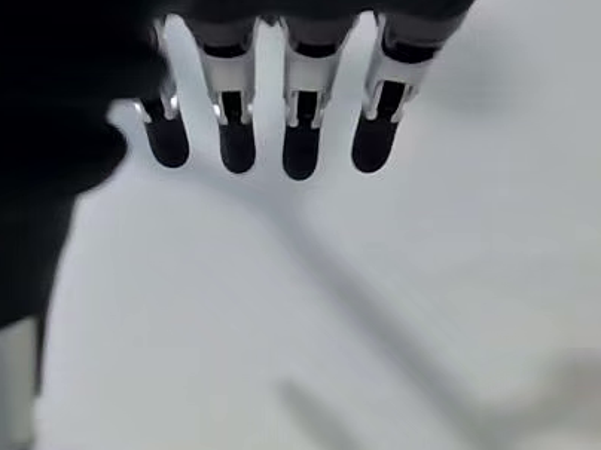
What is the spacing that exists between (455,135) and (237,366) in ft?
0.962

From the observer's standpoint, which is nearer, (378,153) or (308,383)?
(378,153)

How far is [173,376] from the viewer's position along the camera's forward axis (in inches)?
18.06

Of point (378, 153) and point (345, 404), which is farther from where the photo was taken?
point (345, 404)

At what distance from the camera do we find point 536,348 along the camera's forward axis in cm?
42.6

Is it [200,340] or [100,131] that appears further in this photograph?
[200,340]

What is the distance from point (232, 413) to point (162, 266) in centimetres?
16.3

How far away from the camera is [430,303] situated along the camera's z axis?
43.2cm

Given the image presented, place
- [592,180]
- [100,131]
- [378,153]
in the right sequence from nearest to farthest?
[100,131]
[378,153]
[592,180]

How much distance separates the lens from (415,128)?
42.3 cm

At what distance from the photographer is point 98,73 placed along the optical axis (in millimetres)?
60

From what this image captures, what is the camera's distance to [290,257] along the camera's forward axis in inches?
17.43

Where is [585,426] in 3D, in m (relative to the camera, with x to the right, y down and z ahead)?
(0.252, 0.181, 0.428)

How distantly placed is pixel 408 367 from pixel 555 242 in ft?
0.547

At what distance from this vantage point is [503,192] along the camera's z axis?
16.55 inches

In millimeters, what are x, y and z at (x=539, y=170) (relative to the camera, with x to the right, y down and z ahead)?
(201, -46, 417)

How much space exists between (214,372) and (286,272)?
12.5 centimetres

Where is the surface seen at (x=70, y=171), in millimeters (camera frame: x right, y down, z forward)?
(-31, -7, 62)

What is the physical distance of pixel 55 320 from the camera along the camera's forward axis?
46.2cm

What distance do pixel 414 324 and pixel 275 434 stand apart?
6.85 inches

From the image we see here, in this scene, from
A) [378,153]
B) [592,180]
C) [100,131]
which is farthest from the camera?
[592,180]

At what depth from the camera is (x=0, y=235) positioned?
6.1cm

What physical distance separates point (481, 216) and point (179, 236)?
27.7 cm
